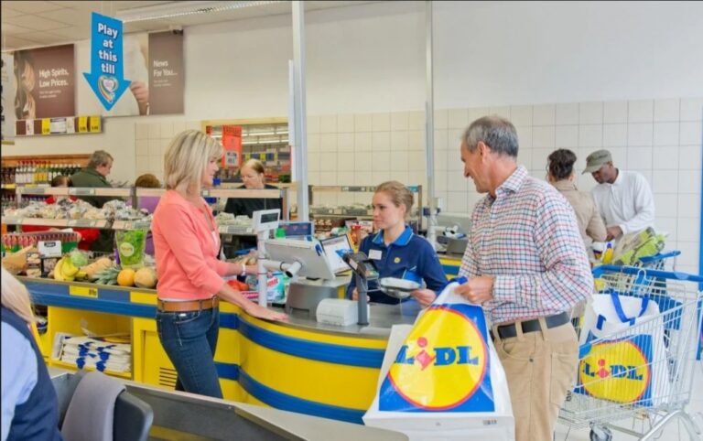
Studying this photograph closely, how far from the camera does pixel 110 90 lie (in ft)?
18.2

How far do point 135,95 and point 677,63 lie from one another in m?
7.41

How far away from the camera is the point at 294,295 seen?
128 inches

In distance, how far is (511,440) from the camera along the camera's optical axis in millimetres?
2107

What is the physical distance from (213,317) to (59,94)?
28.5 ft

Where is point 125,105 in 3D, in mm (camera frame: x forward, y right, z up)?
(9562, -3495, 1780)

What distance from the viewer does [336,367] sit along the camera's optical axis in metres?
2.90

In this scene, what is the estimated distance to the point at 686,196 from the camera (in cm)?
676

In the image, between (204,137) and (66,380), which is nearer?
(66,380)

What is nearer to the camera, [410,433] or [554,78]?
[410,433]

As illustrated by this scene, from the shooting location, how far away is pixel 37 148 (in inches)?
412

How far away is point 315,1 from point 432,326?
6.67m

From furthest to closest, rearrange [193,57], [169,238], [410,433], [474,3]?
[193,57] > [474,3] > [169,238] > [410,433]

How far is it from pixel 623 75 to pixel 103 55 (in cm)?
546

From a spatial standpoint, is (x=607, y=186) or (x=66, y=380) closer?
(x=66, y=380)

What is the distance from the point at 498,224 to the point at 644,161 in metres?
5.37

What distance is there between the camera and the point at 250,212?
5.22m

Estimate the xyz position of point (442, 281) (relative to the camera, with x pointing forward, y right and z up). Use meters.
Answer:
(3.42, 0.50, -0.34)

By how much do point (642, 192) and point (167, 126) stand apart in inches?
262

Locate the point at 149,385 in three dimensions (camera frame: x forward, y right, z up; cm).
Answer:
(210, -69, -56)

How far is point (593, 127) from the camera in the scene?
7.04m

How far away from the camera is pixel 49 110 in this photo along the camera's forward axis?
1029 centimetres

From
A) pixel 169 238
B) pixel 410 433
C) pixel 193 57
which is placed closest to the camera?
pixel 410 433
